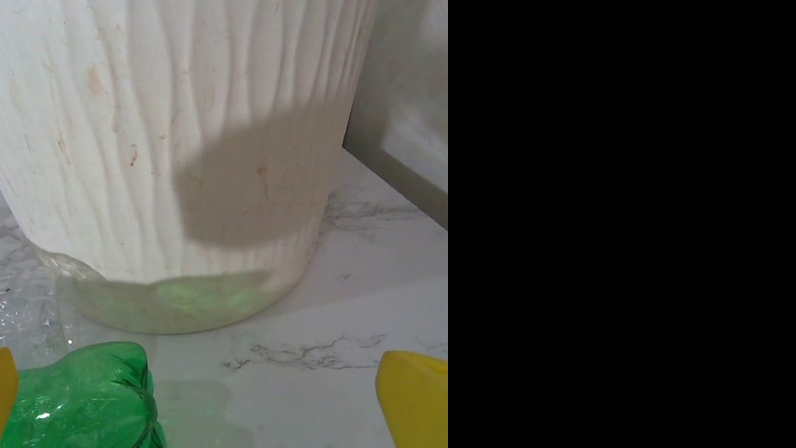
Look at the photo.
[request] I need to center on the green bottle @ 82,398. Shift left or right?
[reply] Left
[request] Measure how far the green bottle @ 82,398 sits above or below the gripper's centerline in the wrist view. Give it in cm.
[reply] 3.9 cm down
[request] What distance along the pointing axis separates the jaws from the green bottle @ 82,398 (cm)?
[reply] 2.3 cm
